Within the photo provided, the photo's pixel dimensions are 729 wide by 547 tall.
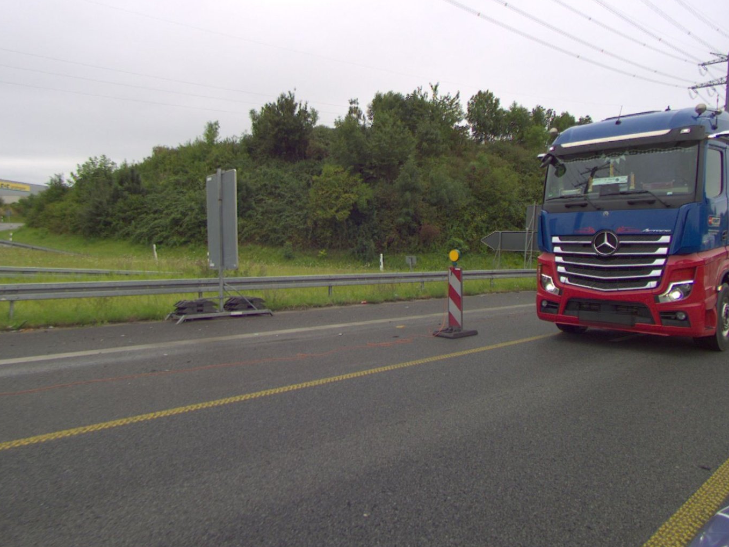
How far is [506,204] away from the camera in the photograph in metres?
41.9

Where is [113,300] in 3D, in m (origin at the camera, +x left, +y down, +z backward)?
(5.46, 0.58, -11.08)

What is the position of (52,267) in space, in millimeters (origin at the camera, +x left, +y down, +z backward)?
(10634, -184, -17172)

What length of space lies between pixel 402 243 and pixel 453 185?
233 inches

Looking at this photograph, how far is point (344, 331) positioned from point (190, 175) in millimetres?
42689

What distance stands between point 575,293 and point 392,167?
37.0 metres

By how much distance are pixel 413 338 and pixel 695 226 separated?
4.29m

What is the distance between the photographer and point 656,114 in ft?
28.4

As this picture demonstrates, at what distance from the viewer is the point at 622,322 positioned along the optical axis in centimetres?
875

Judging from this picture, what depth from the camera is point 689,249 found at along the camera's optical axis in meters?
8.12

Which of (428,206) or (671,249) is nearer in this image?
(671,249)

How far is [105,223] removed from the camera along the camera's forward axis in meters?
45.8

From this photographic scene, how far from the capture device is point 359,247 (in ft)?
131

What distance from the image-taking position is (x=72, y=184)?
53.6 m

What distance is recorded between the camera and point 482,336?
9.52m

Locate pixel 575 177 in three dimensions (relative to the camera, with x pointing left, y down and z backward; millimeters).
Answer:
(-3873, -1730, -10307)

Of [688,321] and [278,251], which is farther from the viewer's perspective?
[278,251]

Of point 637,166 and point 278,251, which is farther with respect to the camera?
point 278,251

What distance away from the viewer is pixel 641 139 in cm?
869

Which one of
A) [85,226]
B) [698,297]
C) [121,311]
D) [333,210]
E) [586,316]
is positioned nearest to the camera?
[698,297]

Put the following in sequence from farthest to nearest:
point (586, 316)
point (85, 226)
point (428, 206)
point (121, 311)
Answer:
point (85, 226) > point (428, 206) > point (121, 311) > point (586, 316)

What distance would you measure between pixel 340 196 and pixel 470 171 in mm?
12067

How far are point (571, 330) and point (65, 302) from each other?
11.2 m
